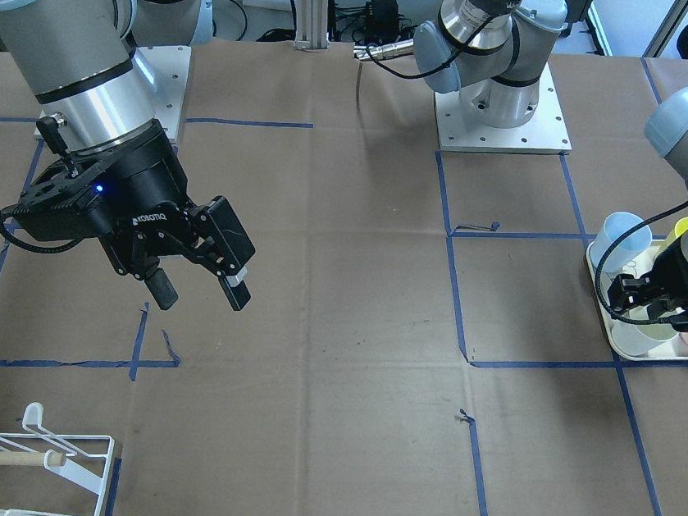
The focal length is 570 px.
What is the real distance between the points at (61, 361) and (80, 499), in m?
0.203
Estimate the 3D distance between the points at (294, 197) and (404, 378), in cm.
37.3
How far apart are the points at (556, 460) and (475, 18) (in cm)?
64.6
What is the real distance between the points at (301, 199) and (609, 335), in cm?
55.1
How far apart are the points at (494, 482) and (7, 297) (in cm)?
77.8
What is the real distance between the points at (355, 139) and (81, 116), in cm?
71.5
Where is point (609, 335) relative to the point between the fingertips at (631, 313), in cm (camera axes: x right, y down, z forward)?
-1.5, 3.7, 3.7
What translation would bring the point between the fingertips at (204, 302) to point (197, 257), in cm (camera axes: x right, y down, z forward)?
1.0, -4.1, -6.2
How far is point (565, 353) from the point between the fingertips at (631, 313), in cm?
11.1
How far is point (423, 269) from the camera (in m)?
0.948
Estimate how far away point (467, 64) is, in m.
0.901
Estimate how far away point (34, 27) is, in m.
0.387
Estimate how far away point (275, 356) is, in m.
0.859
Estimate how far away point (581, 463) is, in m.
0.800
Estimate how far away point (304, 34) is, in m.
1.160
